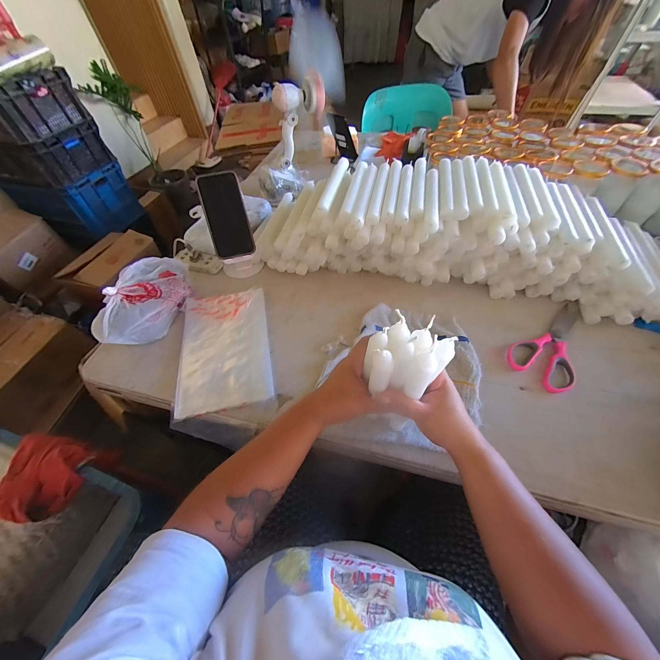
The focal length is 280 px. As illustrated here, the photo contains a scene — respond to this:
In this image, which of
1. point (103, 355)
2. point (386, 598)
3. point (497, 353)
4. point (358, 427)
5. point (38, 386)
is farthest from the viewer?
point (38, 386)

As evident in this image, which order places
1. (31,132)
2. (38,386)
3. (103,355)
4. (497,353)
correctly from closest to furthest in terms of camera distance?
1. (497,353)
2. (103,355)
3. (38,386)
4. (31,132)

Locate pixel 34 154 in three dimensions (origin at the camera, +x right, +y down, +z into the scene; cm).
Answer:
(-139.0, -82.6, 130.5)

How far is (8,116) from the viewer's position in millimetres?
1213

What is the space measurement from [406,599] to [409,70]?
2.22 meters

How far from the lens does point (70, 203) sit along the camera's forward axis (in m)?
1.47

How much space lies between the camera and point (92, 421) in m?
1.17

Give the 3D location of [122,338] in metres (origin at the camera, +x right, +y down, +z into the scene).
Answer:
(-0.360, 0.015, 0.482)

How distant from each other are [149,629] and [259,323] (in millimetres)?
411

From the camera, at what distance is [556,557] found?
0.25 m

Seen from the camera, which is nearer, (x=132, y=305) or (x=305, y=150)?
(x=132, y=305)

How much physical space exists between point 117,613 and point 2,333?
1.30 meters

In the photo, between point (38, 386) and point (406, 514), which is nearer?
point (406, 514)

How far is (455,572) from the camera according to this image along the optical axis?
1.377 ft

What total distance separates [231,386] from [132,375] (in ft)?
0.68

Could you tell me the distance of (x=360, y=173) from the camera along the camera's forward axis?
54.9cm

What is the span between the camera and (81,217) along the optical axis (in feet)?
5.01

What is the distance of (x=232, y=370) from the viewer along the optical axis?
18.80 inches

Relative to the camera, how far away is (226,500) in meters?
0.31

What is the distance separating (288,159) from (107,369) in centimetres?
69.9

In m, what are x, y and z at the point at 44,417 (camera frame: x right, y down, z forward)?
(-0.994, 0.305, 0.966)

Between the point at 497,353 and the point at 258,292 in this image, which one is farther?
the point at 258,292

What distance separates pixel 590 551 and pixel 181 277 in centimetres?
82.3
